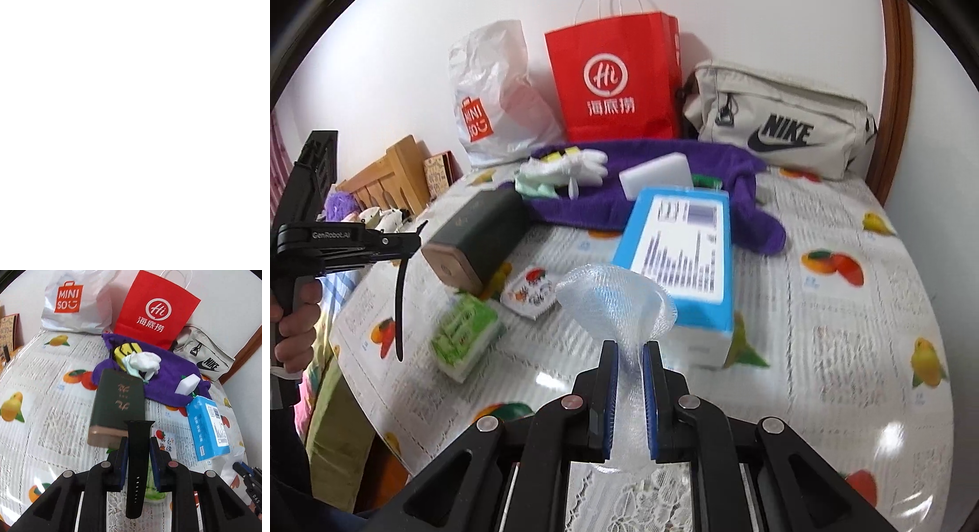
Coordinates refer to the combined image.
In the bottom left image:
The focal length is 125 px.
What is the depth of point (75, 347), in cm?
28.9
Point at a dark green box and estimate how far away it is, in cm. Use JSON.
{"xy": [118, 402], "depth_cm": 17.8}
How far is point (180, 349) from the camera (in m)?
0.471
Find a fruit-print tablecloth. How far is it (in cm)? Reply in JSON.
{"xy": [39, 410], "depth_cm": 17.2}
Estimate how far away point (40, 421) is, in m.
0.165
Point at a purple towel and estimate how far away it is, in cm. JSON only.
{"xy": [167, 373], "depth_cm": 37.8}
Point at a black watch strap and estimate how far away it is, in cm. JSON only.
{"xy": [137, 463], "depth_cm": 11.0}
